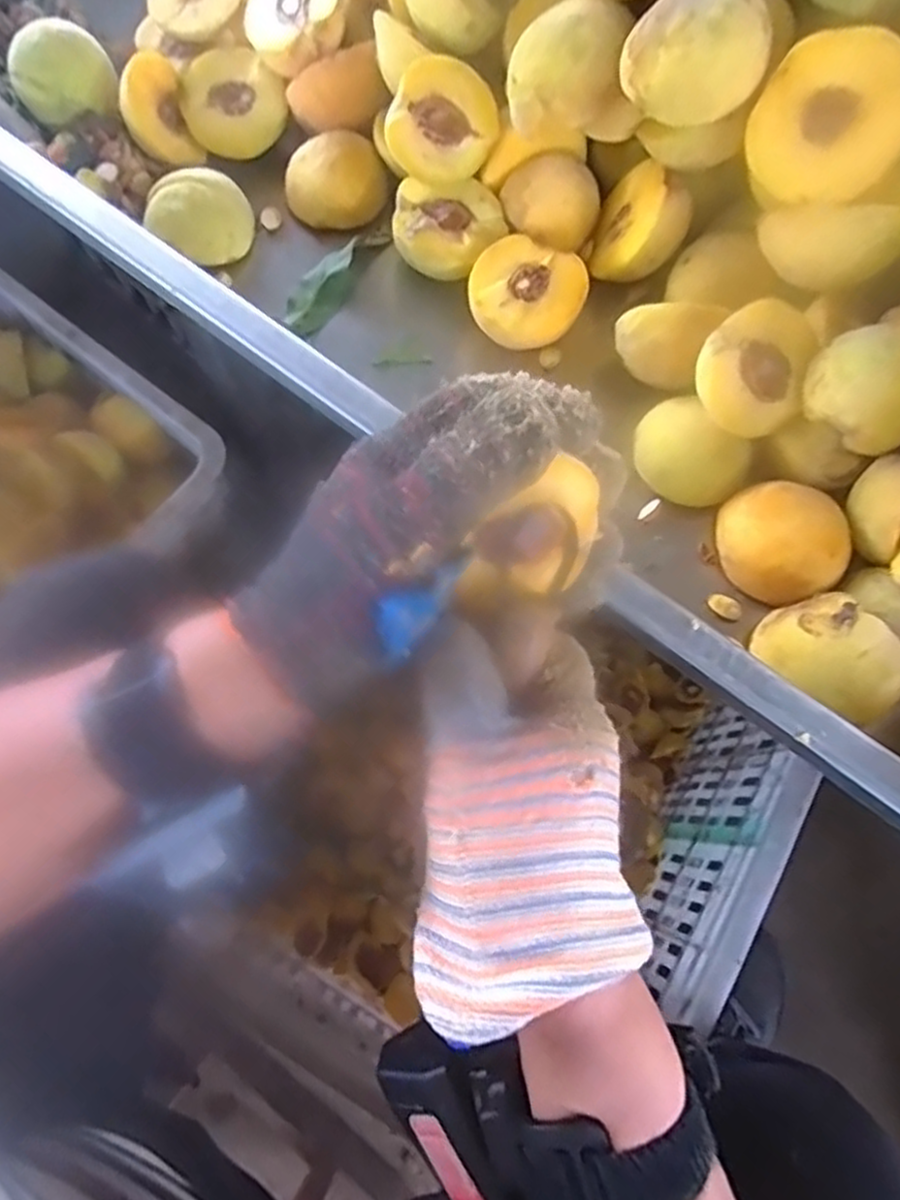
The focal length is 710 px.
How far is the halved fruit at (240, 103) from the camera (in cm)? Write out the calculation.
Edges: (235, 47), (235, 161)
True size ≈ 7.6 cm
Size in pixels = 161 - 47 = 114 px
Depth = focal length * true size / size in pixels = 710 * 7.6 / 114 = 47.3 cm
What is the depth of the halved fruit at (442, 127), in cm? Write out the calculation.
Edges: (441, 54), (441, 184)
True size ≈ 7.7 cm
Size in pixels = 184 - 54 = 130 px
Depth = focal length * true size / size in pixels = 710 * 7.7 / 130 = 42.1 cm
